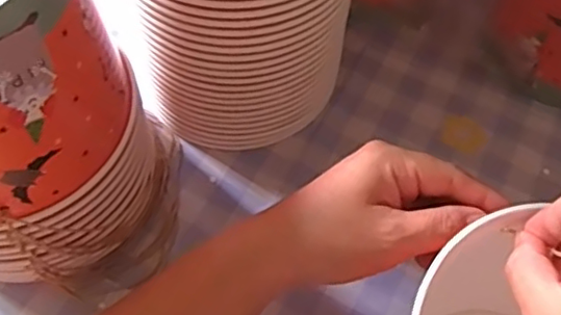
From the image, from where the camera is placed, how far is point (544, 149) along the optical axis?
492 mm

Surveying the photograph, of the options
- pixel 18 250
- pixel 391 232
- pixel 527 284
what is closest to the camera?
pixel 527 284

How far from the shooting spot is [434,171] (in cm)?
32.0

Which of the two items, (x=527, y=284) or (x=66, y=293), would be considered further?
(x=66, y=293)

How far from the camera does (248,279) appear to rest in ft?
1.031

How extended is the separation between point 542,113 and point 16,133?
41.1cm

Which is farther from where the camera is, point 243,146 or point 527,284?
point 243,146

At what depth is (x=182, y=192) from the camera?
18.07 inches

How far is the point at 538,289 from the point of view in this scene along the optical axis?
26.8 cm

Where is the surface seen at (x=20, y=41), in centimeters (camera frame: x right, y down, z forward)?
(-11.3, -5.1, 26.5)

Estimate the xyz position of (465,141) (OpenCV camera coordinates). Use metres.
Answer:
(0.149, -0.013, 0.491)

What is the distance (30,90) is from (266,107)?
0.204 metres

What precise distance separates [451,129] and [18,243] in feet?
1.078

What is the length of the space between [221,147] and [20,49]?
216mm

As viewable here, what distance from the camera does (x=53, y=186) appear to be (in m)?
0.339

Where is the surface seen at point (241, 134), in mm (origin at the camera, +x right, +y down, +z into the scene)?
(-29, -18, 466)

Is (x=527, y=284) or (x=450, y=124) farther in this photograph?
(x=450, y=124)

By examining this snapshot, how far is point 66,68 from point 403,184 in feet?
0.589

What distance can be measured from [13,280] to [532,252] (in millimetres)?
320

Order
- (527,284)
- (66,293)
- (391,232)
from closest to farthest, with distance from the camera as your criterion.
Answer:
(527,284)
(391,232)
(66,293)

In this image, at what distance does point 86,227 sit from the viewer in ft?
1.290

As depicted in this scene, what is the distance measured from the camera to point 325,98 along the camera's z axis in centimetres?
49.7

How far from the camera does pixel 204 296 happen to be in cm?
31.5
